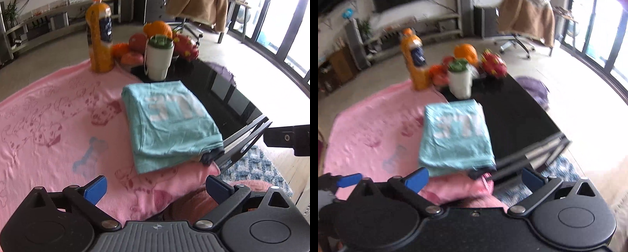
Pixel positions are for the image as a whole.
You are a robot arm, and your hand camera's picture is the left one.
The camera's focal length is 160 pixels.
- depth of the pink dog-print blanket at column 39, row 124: 40.3 cm.
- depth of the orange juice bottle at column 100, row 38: 45.9 cm.
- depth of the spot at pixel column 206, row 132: 38.5 cm.
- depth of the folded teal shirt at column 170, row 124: 38.9 cm.
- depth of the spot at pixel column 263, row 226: 4.7 cm.
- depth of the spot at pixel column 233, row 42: 208.9 cm.
